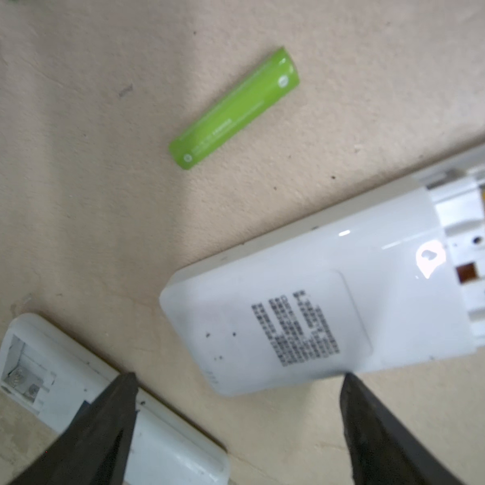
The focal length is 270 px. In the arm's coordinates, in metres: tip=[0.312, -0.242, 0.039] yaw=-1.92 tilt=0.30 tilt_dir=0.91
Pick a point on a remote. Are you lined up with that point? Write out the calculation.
Remote: pixel (303, 294)
Spot straight below the gripper: (239, 373)
Offset right in the picture: about 0.020 m
Offset up in the picture: about 0.035 m
Picture right, in the arm's axes = (cos(yaw), sin(yaw)) = (cos(-1.92), sin(-1.92)) = (-0.342, -0.940)
Picture up, in the arm's axes = (-sin(yaw), cos(yaw)) = (0.940, -0.342)
Move = offset right * picture right + offset up * picture up = 0.020 * (-0.342, -0.940) + 0.035 * (0.940, -0.342) = (0.026, -0.031) m
New position = tip + move = (0.312, -0.242) + (0.026, -0.031) = (0.338, -0.273) m
Length of the move = sqrt(0.026^2 + (-0.031)^2) = 0.040 m
Lined up (within 0.02 m)? 0.040 >= 0.02, so no
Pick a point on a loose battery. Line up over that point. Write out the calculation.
Loose battery: pixel (235, 108)
Spot straight below the gripper: (239, 373)
Offset right in the picture: about -0.003 m
Offset up in the picture: about 0.085 m
Picture right, in the arm's axes = (cos(yaw), sin(yaw)) = (cos(-1.92), sin(-1.92)) = (-0.342, -0.940)
Picture up, in the arm's axes = (-sin(yaw), cos(yaw)) = (0.940, -0.342)
Move = offset right * picture right + offset up * picture up = -0.003 * (-0.342, -0.940) + 0.085 * (0.940, -0.342) = (0.081, -0.026) m
New position = tip + move = (0.312, -0.242) + (0.081, -0.026) = (0.393, -0.268) m
Length of the move = sqrt(0.081^2 + (-0.026)^2) = 0.085 m
Lined up already (within 0.02 m)? 0.085 >= 0.02, so no
